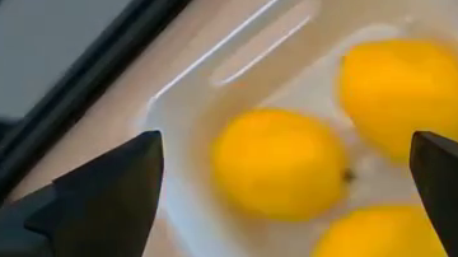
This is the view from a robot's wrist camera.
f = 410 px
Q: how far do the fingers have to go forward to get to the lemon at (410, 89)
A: The approach depth from the fingertips to the lemon at (410, 89) is about 5.9cm.
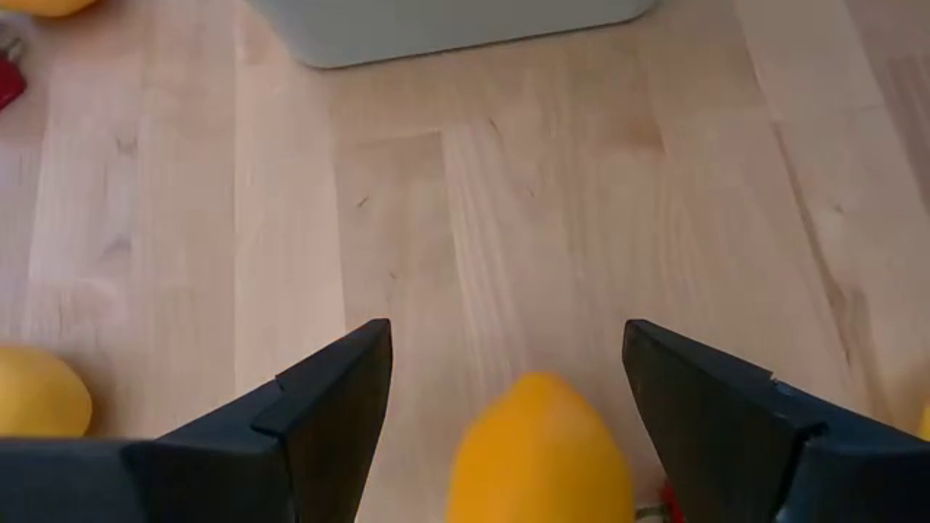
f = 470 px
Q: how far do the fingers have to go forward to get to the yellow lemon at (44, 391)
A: The approach depth from the fingertips to the yellow lemon at (44, 391) is about 4.1cm.
